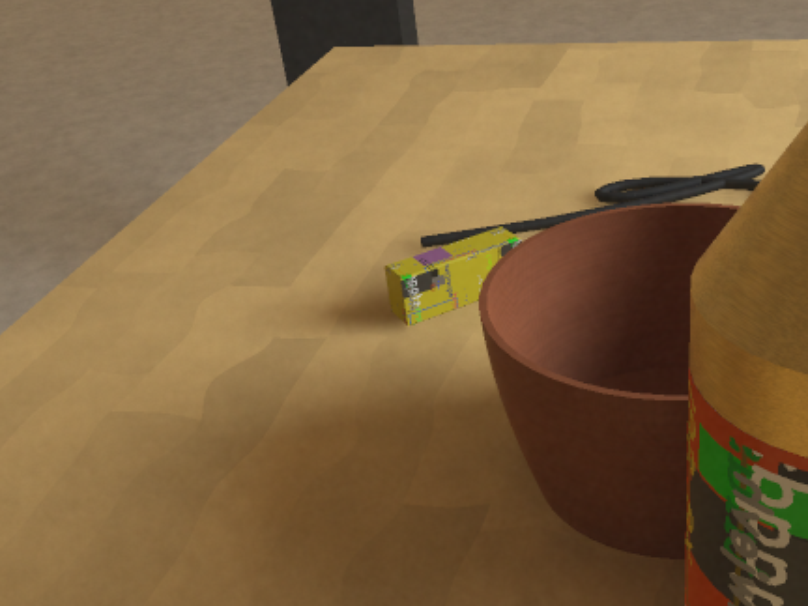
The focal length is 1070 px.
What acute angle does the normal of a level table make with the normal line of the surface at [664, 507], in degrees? 77 degrees
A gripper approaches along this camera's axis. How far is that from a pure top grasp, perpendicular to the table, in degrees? 62 degrees
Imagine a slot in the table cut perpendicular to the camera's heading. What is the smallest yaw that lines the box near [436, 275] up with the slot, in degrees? 27 degrees
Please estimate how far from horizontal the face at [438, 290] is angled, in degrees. 90 degrees
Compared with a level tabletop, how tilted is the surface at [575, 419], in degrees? 84 degrees
